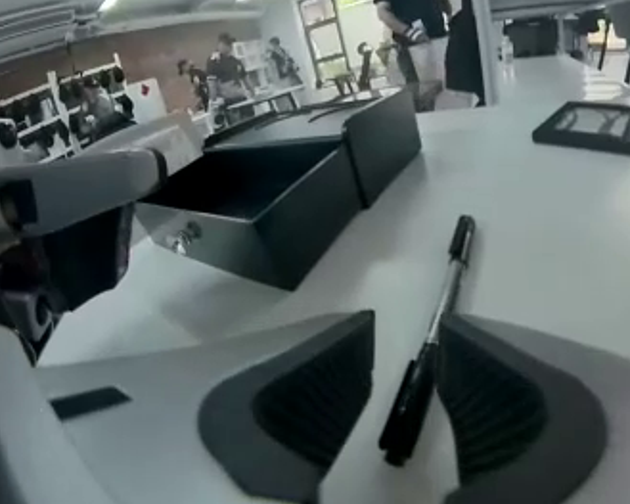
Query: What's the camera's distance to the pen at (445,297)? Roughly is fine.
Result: 15 centimeters
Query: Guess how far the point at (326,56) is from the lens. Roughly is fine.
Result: 458 centimeters
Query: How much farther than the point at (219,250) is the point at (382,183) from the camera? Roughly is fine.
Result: 4 centimeters
